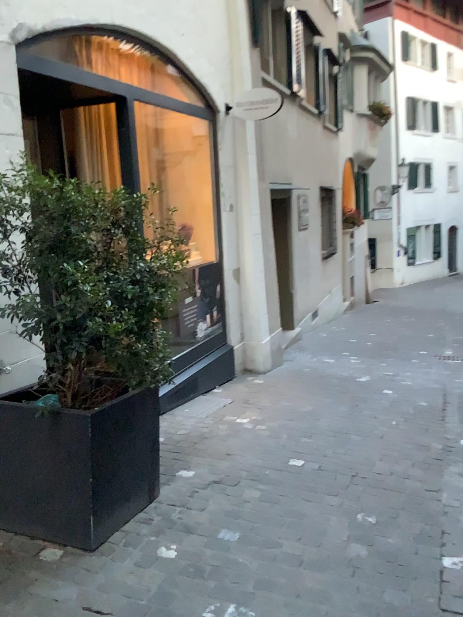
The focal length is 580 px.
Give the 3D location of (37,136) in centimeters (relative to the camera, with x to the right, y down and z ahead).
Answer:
(-136, -121, 405)

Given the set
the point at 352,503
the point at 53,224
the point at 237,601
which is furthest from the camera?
the point at 352,503

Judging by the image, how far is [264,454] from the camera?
3.69 metres

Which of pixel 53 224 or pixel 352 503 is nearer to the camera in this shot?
pixel 53 224

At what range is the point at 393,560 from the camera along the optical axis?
8.14 ft

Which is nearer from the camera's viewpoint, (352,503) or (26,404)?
(26,404)

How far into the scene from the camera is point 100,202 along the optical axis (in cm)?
266

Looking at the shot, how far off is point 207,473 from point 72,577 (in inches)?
45.1

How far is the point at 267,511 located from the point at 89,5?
312 centimetres

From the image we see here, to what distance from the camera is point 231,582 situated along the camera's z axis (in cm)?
232

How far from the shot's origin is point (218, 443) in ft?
12.7

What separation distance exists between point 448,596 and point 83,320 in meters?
1.79

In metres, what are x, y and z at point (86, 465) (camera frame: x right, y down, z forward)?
(-0.63, 0.68, 2.55)

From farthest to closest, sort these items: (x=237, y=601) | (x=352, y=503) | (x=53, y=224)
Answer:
1. (x=352, y=503)
2. (x=53, y=224)
3. (x=237, y=601)

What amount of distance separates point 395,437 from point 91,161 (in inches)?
123

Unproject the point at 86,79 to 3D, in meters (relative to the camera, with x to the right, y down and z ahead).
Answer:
(-0.88, -1.40, 3.50)

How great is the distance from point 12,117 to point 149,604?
2.33 metres

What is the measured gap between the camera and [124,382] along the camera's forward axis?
8.73 feet

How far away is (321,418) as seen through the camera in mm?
4453

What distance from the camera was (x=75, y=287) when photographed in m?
2.30

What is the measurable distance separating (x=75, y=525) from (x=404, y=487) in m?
1.77

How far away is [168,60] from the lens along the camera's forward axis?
450 cm
